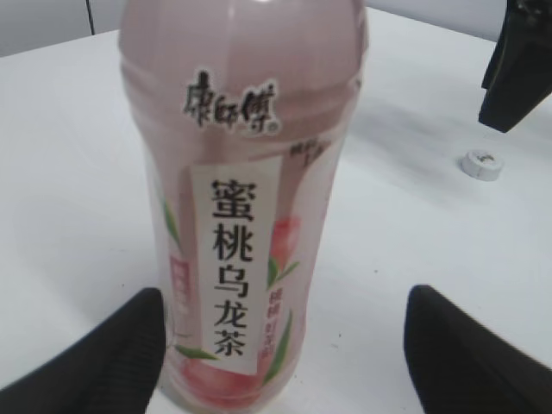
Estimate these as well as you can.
Estimate the distance between the camera and point (466,138). Report lengths in cm. Number only.
Answer:
40.4
Range to the cap at (479,163), in cm? Number only.
Answer:
35.0
Given 17 cm, is point (540,170) nearer the camera than that?
Answer:
Nope.
I'm trying to figure out if point (444,275) or point (158,150) is closer to the camera. Which?
Answer:
point (158,150)
Camera distance of point (220,80), in cm? Number only.
Answer:
9.0
Identify the one closer to the camera: point (263,83) or point (441,57).
Answer:
point (263,83)
If you measured straight from the cap at (479,163) to point (466,138) with a ruler, what would you get, in cm? Number only.
Answer:
6.2
